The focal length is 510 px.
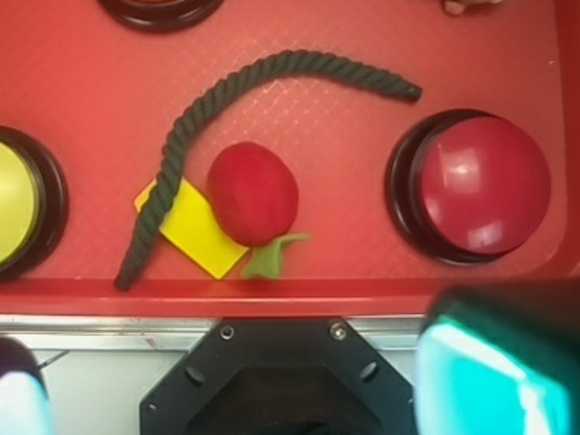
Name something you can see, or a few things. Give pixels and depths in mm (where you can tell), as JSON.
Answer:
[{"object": "red button", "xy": [481, 183], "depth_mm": 257}, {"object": "dark rope", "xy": [202, 109]}]

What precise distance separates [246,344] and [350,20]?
190 mm

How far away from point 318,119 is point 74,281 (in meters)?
0.165

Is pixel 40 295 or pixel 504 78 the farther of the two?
pixel 504 78

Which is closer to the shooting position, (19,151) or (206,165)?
(19,151)

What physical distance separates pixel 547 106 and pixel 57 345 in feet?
1.027

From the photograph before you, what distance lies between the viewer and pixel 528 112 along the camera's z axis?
0.301 meters

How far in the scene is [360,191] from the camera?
0.289 m

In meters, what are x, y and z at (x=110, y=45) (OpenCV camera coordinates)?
(-0.102, -0.099, 0.275)

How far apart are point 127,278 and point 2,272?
66 millimetres

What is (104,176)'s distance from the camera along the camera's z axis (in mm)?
275

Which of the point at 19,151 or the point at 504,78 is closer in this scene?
the point at 19,151

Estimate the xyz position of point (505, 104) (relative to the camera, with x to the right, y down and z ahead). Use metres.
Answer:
(0.127, -0.066, 0.299)

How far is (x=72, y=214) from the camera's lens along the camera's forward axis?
0.273 m

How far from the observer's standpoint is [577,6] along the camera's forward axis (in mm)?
291

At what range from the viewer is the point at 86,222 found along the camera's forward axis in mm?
274

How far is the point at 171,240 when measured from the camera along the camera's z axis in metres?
0.267

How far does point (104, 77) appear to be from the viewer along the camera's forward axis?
0.902 ft
